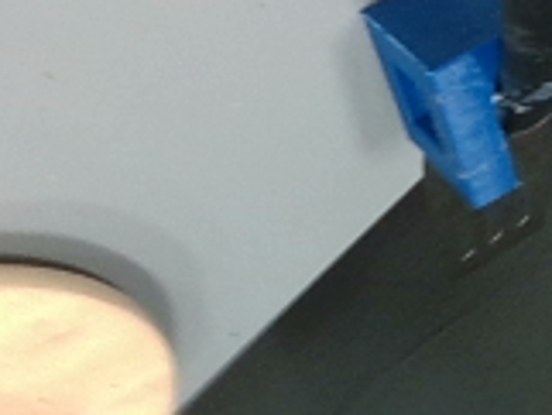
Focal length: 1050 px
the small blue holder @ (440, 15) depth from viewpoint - 239 mm
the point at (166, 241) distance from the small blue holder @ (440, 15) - 94 mm
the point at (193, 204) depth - 276 mm
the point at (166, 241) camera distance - 281 mm
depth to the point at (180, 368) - 316 mm
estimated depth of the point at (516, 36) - 197 mm
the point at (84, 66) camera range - 239 mm
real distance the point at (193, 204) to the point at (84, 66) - 52 mm
